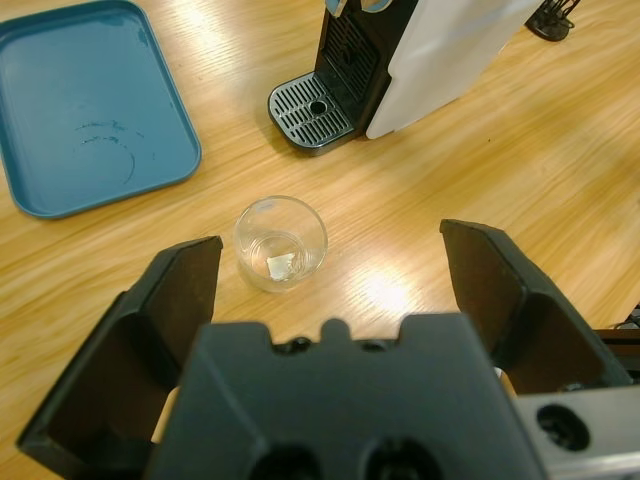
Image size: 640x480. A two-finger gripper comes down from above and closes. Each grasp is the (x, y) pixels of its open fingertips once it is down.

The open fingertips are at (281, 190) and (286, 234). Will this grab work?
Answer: Yes

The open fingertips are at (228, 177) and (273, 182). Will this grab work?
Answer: No

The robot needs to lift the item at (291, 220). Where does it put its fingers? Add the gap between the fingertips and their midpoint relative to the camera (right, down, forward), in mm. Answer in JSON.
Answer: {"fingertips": [[228, 227], [258, 237]], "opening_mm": 29, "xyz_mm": [-78, -25, 279]}

